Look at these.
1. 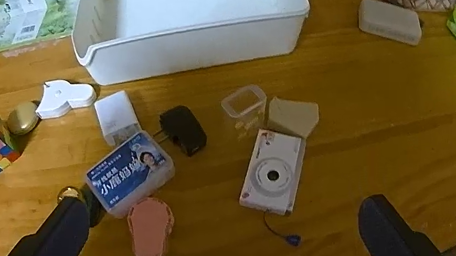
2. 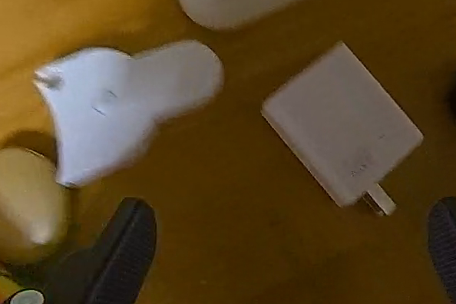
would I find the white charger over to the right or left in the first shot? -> left
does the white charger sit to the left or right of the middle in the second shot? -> right
